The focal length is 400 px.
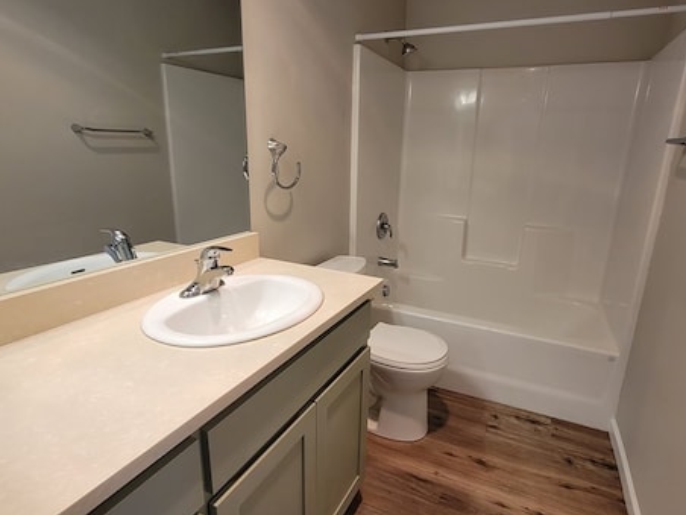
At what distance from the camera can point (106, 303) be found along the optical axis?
1.09m

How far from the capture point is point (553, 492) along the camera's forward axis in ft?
5.14

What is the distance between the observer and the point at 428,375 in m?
1.72

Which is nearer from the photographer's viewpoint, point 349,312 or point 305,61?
point 349,312

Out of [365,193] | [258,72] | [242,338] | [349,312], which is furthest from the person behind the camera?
[365,193]

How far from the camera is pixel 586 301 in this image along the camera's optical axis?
2483 millimetres

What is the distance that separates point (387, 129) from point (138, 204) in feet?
5.88

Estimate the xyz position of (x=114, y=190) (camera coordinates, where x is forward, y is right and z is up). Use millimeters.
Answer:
(1132, -616, 181)

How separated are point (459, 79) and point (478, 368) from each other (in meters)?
1.82

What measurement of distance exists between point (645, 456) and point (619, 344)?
596 mm

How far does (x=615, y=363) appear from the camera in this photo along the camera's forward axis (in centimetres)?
182

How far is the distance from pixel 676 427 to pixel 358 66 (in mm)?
2023

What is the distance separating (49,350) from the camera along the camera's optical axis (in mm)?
877

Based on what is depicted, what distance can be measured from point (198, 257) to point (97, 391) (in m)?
0.65

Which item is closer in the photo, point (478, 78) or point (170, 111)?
point (170, 111)

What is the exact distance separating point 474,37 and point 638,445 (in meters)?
2.38

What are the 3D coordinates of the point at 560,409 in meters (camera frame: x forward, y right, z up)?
(1.98, 1.11, -0.77)

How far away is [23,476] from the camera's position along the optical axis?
544 mm

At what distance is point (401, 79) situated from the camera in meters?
2.69

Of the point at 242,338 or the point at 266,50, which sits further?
the point at 266,50

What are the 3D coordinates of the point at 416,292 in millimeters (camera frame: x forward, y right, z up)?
(2894, 543, -253)

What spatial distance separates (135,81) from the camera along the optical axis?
1.15 metres

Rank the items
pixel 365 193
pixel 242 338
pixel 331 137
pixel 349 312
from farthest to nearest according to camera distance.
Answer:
1. pixel 365 193
2. pixel 331 137
3. pixel 349 312
4. pixel 242 338
